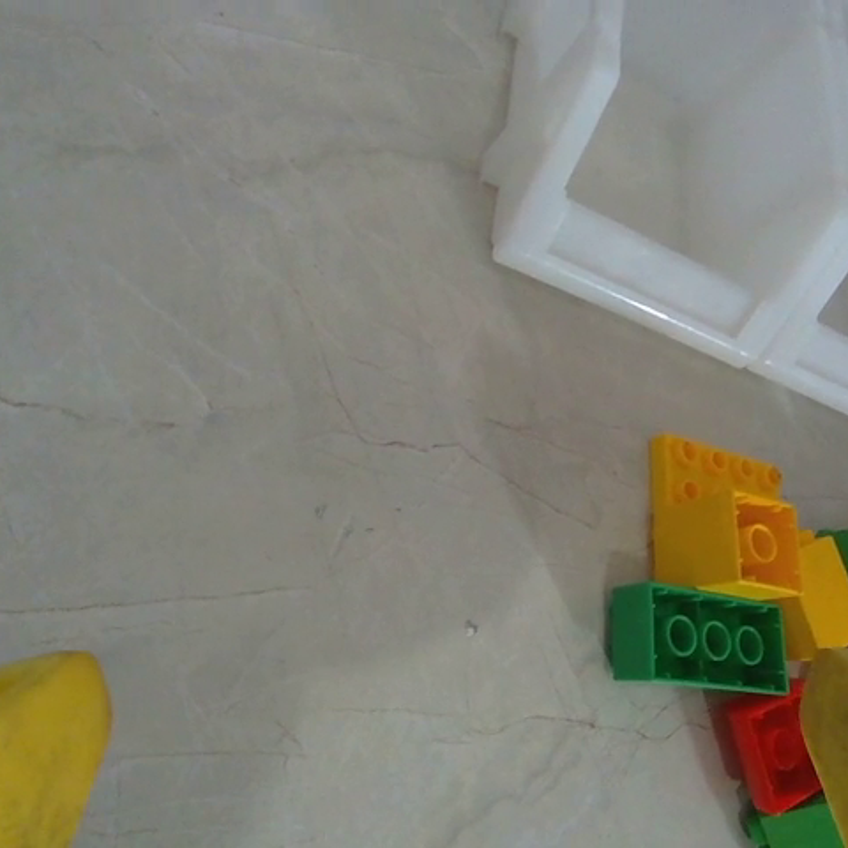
Operator: which direction does the hollow yellow-orange brick at column 824, row 617 need to be dragged to reach the green brick at column 682, row 636, right or left?
Robot: left
Operator: With an aperture of 58 mm, is the gripper wide enough for the green brick at column 682, row 636?
Robot: yep
